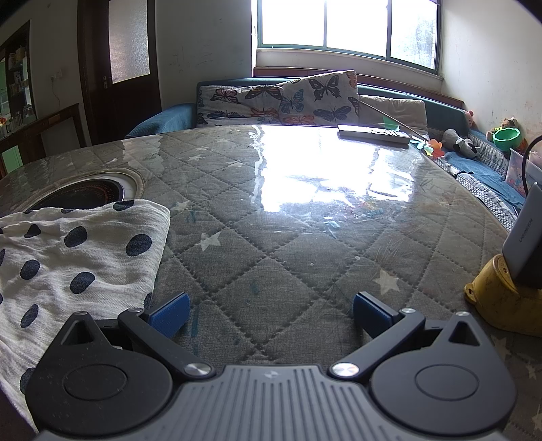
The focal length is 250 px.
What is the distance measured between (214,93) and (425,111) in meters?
1.588

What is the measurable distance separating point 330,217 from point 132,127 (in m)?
2.487

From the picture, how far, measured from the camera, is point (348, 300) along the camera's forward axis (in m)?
0.161

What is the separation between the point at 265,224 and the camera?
22.8 cm

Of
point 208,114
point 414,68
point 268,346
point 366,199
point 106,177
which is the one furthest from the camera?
point 414,68

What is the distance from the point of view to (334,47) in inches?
78.80

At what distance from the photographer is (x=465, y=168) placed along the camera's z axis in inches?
49.12

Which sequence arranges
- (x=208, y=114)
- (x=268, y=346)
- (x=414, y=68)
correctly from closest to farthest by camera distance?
(x=268, y=346) < (x=208, y=114) < (x=414, y=68)

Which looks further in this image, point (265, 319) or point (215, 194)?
point (215, 194)

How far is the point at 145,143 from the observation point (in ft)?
1.497

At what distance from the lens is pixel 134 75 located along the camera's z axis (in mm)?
1811

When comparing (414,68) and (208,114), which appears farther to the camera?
(414,68)

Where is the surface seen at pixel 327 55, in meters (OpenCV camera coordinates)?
(0.550, -1.788, 1.976)

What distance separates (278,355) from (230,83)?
1.911 meters

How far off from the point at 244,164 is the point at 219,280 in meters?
0.212

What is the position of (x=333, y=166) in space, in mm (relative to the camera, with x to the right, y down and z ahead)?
(87, -101, 339)

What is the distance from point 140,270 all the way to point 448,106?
2409mm

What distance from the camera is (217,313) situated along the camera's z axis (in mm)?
153

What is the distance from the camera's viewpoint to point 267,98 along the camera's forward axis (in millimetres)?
1533

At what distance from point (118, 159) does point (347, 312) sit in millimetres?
459

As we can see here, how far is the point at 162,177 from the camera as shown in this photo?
0.315m

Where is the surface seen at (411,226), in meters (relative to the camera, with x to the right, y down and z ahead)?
(0.141, -0.011, 0.227)

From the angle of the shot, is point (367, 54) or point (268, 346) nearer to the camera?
point (268, 346)
